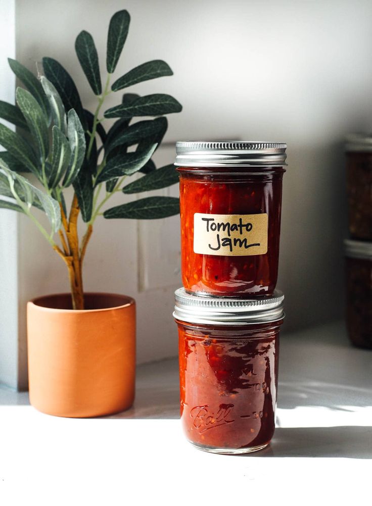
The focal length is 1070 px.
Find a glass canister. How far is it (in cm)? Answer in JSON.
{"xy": [228, 369], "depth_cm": 67.9}
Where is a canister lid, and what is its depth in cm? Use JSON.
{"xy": [230, 154], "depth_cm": 66.2}
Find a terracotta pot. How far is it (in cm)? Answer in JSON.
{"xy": [82, 355], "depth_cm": 75.2}
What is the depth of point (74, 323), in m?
0.75
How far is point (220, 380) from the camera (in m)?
0.68
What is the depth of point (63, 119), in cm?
73.4
